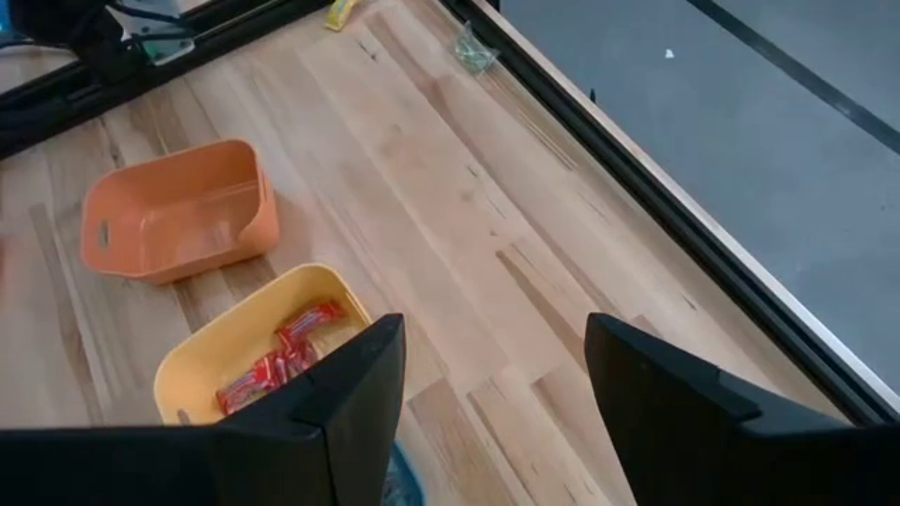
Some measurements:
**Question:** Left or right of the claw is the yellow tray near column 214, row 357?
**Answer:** Left.

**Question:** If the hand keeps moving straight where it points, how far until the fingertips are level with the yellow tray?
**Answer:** 21.6 centimetres.

